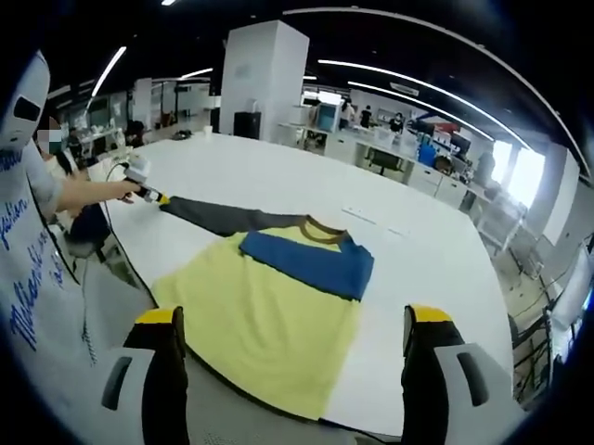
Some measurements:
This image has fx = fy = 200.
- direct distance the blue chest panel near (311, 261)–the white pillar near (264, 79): 297.3 cm
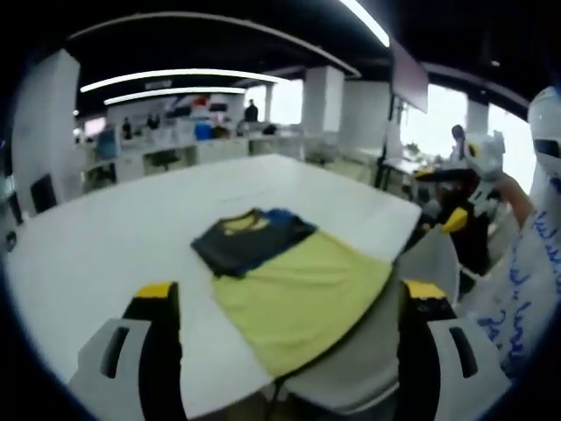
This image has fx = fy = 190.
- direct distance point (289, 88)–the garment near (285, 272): 566.7 cm
